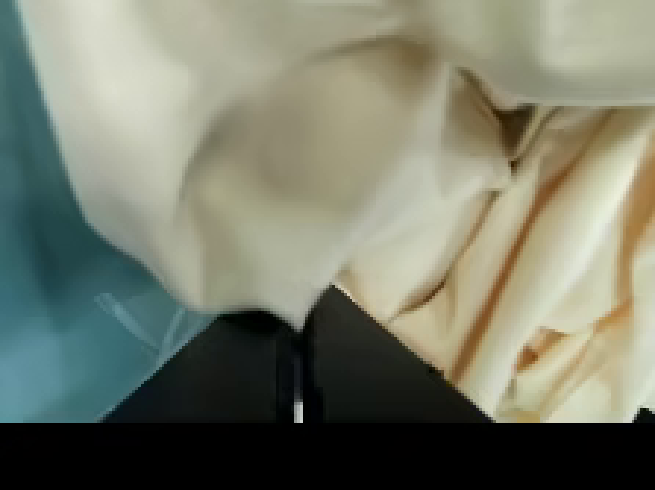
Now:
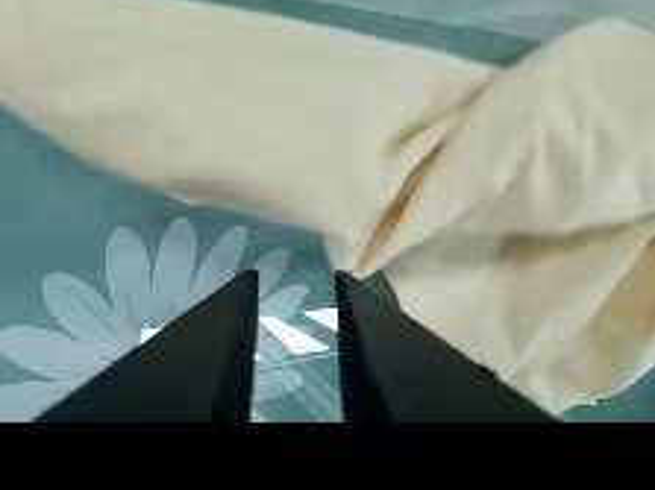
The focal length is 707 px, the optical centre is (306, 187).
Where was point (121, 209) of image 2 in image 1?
out of view
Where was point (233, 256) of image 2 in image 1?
out of view
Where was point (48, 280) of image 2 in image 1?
out of view
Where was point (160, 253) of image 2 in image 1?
out of view
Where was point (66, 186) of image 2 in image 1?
out of view
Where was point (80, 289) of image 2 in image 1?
out of view
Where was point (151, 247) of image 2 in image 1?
out of view
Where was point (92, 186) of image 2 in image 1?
out of view
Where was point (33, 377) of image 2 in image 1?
out of view
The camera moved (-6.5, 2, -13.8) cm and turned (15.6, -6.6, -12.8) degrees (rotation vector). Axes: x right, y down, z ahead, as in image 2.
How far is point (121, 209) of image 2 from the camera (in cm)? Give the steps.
In image 1: out of view, so can't triangulate
Estimated depth ≈ 21.1 cm
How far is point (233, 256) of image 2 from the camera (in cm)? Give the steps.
In image 1: out of view, so can't triangulate
Estimated depth ≈ 23.9 cm
